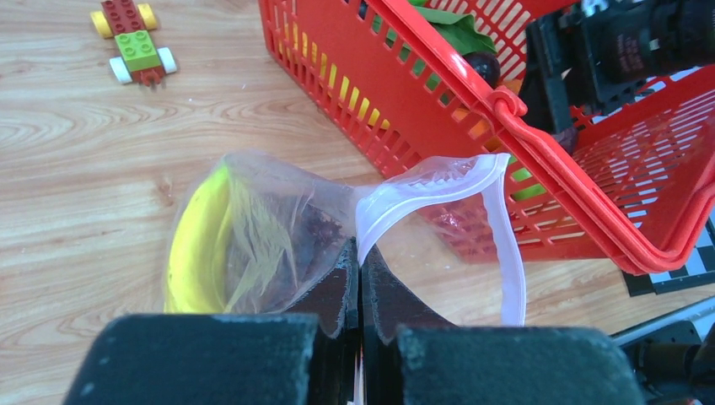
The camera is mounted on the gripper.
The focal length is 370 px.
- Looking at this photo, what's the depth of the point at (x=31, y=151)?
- 14.3in
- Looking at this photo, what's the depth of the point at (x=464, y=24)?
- 19.8in
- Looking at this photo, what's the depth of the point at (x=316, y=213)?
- 14.1in
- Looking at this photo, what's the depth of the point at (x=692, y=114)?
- 14.0in
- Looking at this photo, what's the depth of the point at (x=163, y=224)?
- 14.8in
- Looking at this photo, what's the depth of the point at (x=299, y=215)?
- 14.1in
